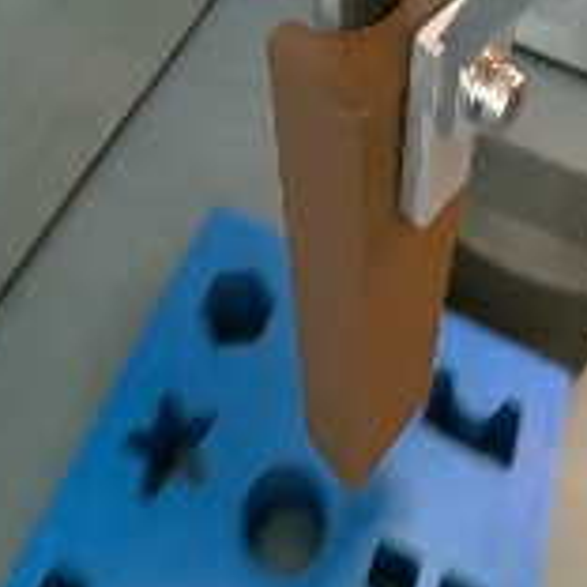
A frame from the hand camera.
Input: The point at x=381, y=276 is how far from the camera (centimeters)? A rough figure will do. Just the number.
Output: 16
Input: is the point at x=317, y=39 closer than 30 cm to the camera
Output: yes
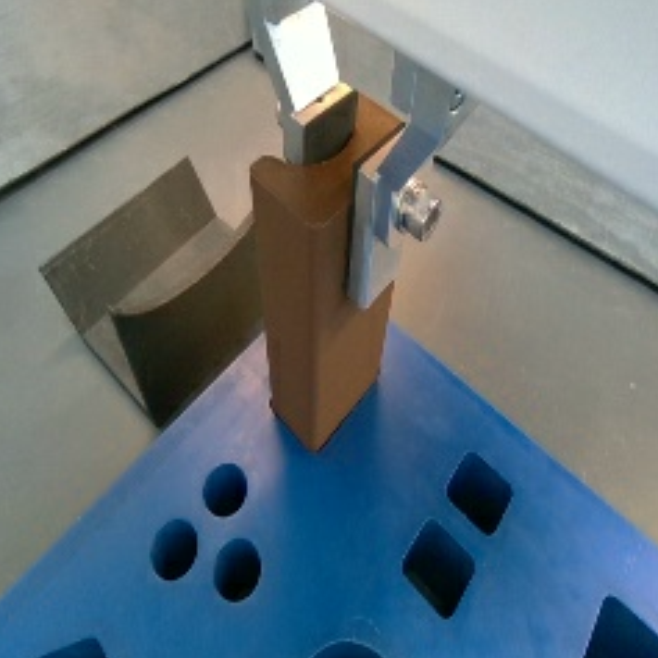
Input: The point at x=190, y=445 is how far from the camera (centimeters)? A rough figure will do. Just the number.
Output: 19
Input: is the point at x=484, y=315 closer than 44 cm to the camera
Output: yes
